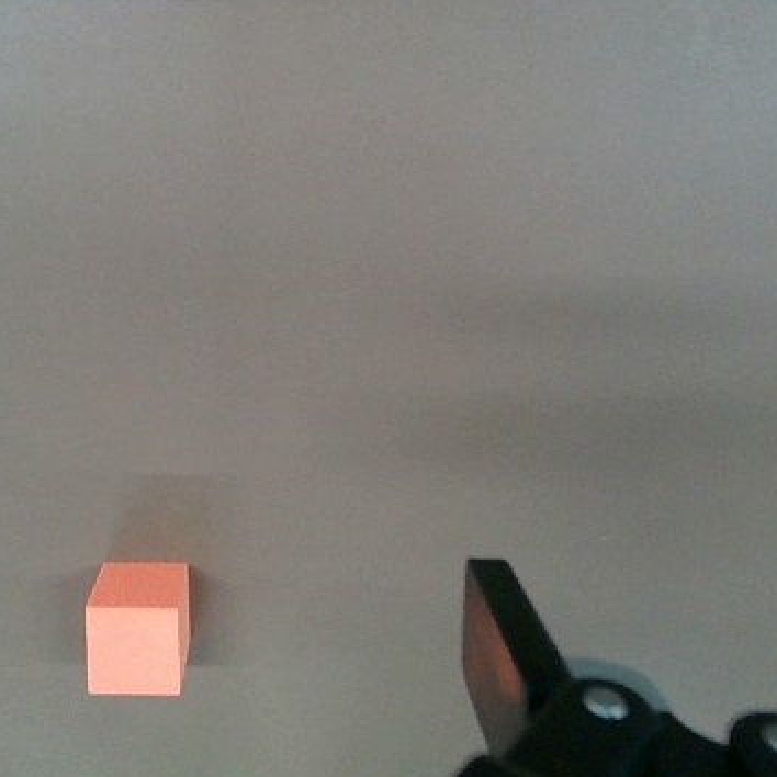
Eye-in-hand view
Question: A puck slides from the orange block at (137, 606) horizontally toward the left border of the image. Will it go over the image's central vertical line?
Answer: No

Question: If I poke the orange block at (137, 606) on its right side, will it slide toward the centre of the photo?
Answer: No

